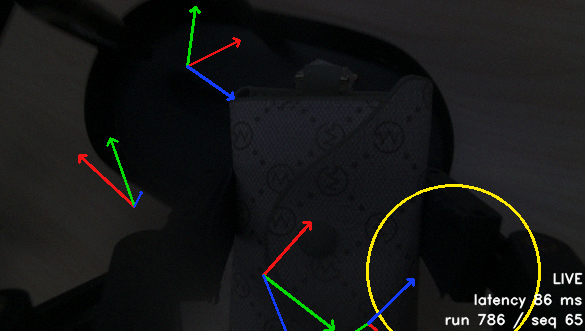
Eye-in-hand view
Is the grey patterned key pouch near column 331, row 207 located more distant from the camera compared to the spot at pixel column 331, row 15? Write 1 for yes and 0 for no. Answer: 0
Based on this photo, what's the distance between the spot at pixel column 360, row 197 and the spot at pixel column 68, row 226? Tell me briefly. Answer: Looks like 321 mm.
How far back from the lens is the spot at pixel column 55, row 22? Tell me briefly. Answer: Depth: 184 mm.
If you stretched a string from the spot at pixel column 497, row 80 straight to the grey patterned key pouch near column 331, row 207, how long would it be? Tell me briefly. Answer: My estimate is 158 mm.
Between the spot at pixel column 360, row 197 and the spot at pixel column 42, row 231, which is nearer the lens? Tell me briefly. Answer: The spot at pixel column 360, row 197.
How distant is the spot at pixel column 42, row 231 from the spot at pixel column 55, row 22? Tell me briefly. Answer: Somewhere around 223 mm.
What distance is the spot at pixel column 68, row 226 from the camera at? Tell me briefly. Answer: Close to 289 mm.
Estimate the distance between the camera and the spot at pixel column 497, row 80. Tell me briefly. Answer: Close to 174 mm.
